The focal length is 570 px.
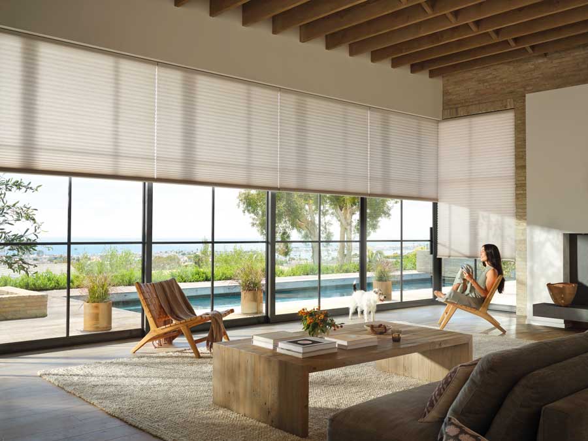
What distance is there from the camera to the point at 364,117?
832cm

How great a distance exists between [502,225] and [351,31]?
12.3 feet

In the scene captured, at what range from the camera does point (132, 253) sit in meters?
9.32

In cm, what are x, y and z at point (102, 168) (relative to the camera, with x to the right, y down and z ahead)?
(-196, -53, 582)

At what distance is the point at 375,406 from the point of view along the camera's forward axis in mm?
2750

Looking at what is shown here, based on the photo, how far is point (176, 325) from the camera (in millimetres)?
5488

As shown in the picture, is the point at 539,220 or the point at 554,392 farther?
the point at 539,220

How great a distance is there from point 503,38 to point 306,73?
8.38 feet

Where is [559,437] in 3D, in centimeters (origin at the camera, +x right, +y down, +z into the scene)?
(88, 72, 188)

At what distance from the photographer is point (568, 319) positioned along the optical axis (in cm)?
710

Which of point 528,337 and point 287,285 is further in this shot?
point 287,285

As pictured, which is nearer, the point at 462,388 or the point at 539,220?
the point at 462,388

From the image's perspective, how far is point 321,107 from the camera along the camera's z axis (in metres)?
7.77

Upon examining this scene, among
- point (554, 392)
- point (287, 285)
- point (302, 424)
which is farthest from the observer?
point (287, 285)

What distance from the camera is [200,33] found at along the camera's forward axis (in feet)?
21.1

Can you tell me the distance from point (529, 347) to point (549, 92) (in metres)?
6.58

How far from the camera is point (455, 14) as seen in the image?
665cm

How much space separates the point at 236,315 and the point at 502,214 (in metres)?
4.32

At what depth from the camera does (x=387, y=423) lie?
2541 mm

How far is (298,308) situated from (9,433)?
5.40 metres

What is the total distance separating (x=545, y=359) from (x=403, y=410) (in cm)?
74

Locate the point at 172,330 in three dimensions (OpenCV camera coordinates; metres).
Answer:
(-1.18, 1.07, 5.54)

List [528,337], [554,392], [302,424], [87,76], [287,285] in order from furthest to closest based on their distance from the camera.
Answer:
1. [287,285]
2. [528,337]
3. [87,76]
4. [302,424]
5. [554,392]
